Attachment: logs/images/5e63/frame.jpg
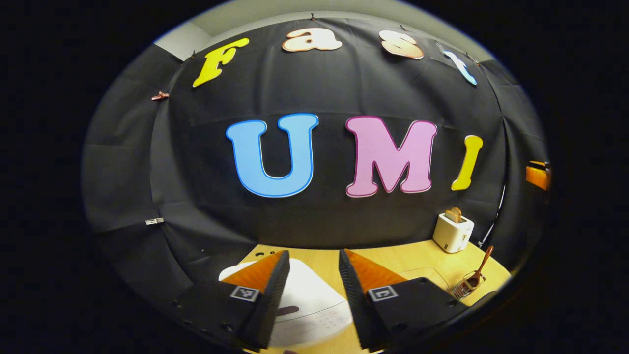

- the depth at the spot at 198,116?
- 48.8 centimetres
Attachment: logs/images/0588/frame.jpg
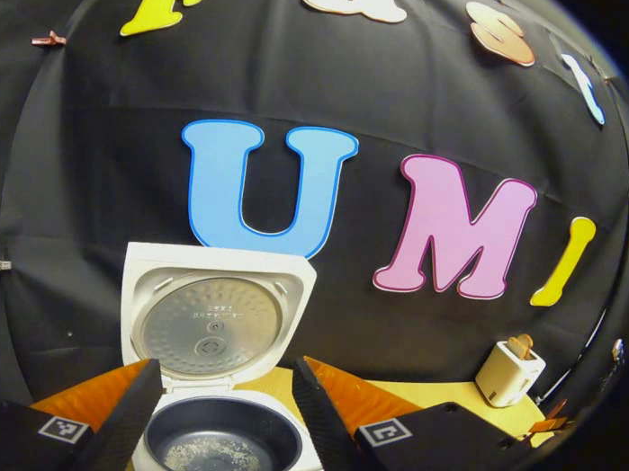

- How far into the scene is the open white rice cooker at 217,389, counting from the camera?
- 37.5 centimetres
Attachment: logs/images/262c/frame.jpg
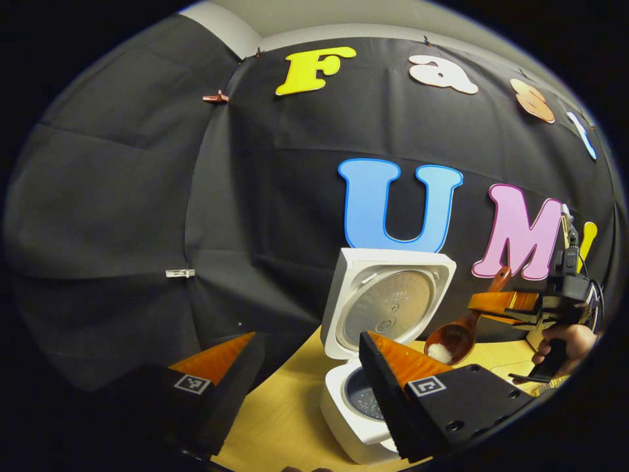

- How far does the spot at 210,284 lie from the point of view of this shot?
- 64.3 centimetres
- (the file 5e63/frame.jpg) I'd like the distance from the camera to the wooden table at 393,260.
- 56.1 centimetres
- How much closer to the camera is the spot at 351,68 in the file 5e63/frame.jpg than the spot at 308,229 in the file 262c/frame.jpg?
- 22.7 centimetres
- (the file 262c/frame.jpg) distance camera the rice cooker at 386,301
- 31.6 centimetres
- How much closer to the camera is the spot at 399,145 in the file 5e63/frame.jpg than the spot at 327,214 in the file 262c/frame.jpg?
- 13.4 centimetres
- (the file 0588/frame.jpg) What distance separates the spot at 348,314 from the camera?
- 61.8 centimetres
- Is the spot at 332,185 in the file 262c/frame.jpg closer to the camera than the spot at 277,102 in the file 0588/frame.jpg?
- no
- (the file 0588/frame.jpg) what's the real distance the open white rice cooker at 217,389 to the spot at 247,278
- 23.1 centimetres
